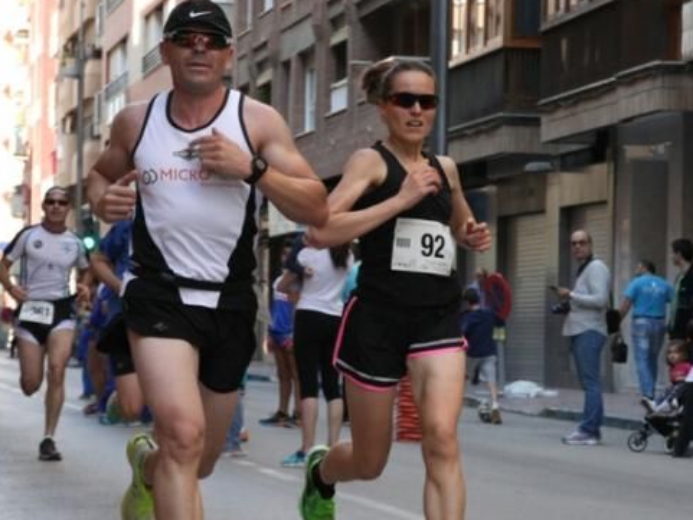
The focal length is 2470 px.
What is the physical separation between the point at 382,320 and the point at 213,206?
3.57 ft

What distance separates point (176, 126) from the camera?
297 inches

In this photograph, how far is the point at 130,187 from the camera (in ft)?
25.0

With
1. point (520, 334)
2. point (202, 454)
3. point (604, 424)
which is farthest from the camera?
point (520, 334)

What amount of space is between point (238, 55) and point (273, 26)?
5.07m

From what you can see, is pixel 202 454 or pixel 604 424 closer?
pixel 202 454

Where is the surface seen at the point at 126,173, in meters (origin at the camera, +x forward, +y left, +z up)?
(7.79, 0.69, 0.27)

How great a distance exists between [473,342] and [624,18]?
5974 mm

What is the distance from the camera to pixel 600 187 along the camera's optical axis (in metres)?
36.2

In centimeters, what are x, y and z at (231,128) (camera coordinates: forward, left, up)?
(748, 35, 40)

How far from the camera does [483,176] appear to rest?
42.9m

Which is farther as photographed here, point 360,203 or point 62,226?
point 62,226

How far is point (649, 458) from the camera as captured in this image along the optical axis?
19446mm

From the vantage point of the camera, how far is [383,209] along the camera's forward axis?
8.25m

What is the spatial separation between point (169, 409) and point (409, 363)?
1.29 m

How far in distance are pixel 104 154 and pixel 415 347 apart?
1312 millimetres

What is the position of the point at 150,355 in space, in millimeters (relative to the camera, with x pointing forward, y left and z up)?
(7483, 589, -286)

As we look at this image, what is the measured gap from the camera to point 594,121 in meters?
33.5

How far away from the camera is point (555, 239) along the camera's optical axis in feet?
127

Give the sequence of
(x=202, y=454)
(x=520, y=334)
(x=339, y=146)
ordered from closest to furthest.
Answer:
1. (x=202, y=454)
2. (x=520, y=334)
3. (x=339, y=146)

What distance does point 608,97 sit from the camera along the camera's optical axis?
32.9 metres

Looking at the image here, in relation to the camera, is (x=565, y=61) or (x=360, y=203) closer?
(x=360, y=203)

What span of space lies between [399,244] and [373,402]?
545 millimetres
